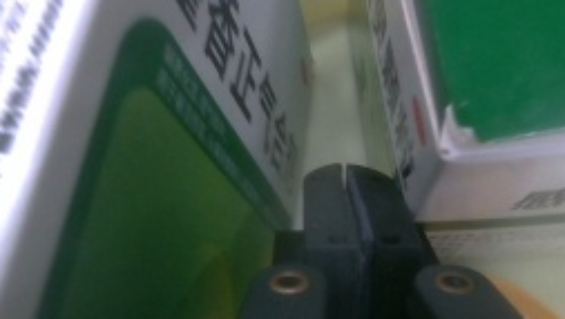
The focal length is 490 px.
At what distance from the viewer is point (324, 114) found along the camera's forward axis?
0.158 m

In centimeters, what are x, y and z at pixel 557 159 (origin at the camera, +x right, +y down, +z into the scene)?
(3.5, 0.0, 6.1)

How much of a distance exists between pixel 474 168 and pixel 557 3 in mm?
25

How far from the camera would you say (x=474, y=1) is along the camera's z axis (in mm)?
65

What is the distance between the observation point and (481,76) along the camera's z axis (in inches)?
2.38

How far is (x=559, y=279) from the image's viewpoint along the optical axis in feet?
0.403

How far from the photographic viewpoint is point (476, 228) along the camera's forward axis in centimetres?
8.5

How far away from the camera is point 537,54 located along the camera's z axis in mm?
61

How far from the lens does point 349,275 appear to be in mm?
74

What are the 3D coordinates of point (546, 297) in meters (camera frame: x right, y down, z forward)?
(0.069, 0.036, 0.123)

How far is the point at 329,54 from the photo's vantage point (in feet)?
0.539

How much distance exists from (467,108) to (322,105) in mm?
100

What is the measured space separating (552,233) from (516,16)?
58 millimetres

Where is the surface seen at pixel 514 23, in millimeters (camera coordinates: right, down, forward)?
(30, -18, 63)

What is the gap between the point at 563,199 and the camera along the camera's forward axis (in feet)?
0.257

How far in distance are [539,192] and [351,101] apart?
89 mm
